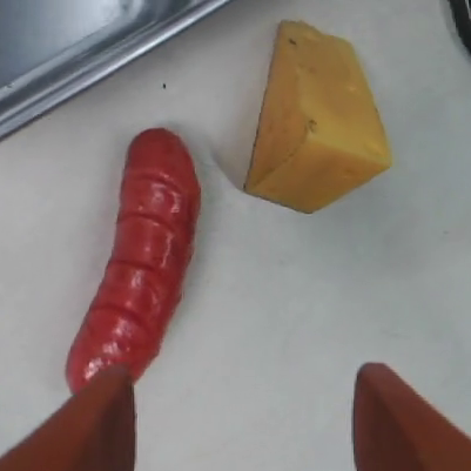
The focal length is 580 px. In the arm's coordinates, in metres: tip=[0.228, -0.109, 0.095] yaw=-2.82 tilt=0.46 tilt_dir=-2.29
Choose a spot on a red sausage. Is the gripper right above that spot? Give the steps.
Red sausage: pixel (142, 257)
Spot straight below the gripper: (153, 327)
Gap right in the image ≈ -0.002 m
Gap up in the image ≈ 0.022 m
Image right, in the arm's axes = (cos(yaw), sin(yaw)) = (cos(-2.82), sin(-2.82)) = (-0.949, -0.316)
Image up, in the arm's axes = (-sin(yaw), cos(yaw)) = (0.316, -0.949)
Move = gap right × image right + gap up × image up = -0.002 × (-0.949, -0.316) + 0.022 × (0.316, -0.949) = (0.009, -0.020) m
Target = tip + move = (0.228, -0.109) + (0.009, -0.020) = (0.237, -0.129) m
Distance to move = √(0.009² + (-0.020)²) = 0.022 m
Lined up (within 0.02 m)? 0.022 ≥ 0.02, so no
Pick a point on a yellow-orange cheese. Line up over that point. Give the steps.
Yellow-orange cheese: pixel (316, 118)
Spot straight below the gripper: (153, 327)
Gap right in the image ≈ 0.054 m
Gap up in the image ≈ 0.066 m
Image right, in the arm's axes = (cos(yaw), sin(yaw)) = (cos(-2.82), sin(-2.82)) = (-0.949, -0.316)
Image up, in the arm's axes = (-sin(yaw), cos(yaw)) = (0.316, -0.949)
Move = gap right × image right + gap up × image up = 0.054 × (-0.949, -0.316) + 0.066 × (0.316, -0.949) = (-0.030, -0.080) m
Target = tip + move = (0.228, -0.109) + (-0.030, -0.080) = (0.198, -0.189) m
Distance to move = √((-0.030)² + (-0.080)²) = 0.085 m
Lined up before the move (within 0.02 m)? 0.085 ≥ 0.02, so no
